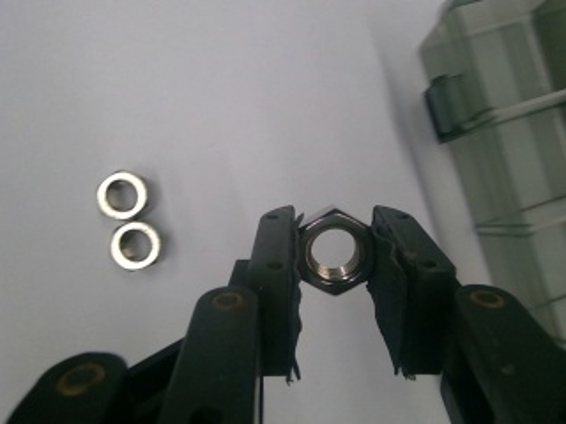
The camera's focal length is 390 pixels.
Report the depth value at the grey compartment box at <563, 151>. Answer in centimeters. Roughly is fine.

19 centimeters

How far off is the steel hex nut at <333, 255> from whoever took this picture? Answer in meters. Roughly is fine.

0.19 meters

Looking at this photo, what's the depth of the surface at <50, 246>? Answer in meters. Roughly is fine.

0.18 meters

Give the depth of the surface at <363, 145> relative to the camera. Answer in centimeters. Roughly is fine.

19 centimeters

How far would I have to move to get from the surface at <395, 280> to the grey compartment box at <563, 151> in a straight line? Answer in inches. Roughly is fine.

7 inches

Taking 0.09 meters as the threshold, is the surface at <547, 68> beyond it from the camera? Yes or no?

Yes

